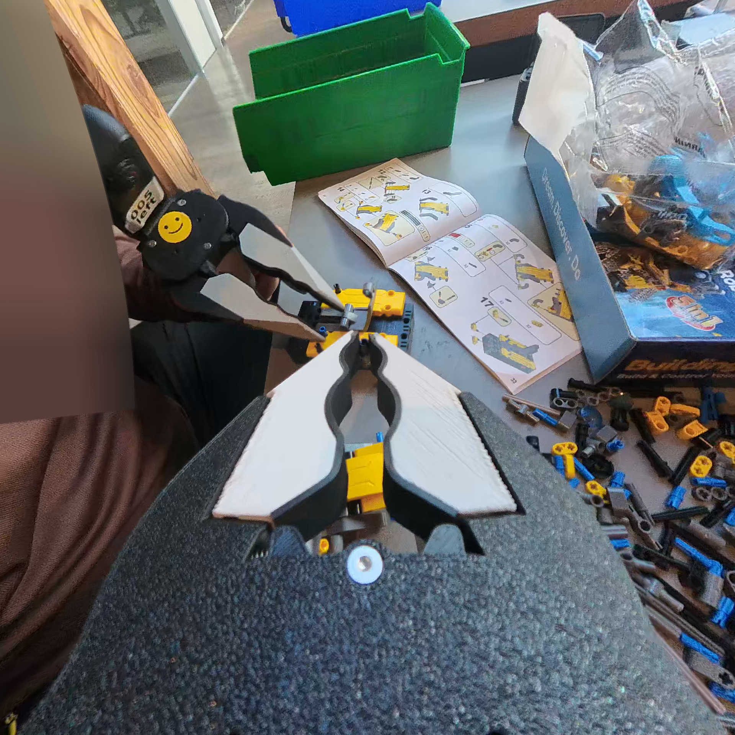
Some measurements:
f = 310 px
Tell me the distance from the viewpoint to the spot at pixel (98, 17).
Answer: 57.2 centimetres.
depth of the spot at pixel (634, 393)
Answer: 22.1 centimetres.
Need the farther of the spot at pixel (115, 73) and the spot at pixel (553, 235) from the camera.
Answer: The spot at pixel (115, 73).
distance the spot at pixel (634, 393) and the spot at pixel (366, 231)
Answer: 28.0 centimetres.
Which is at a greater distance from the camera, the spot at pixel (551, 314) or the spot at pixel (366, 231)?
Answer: The spot at pixel (366, 231).
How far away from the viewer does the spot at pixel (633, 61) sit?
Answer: 20.1 centimetres.
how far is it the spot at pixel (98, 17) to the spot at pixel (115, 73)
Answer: 8.6 centimetres.
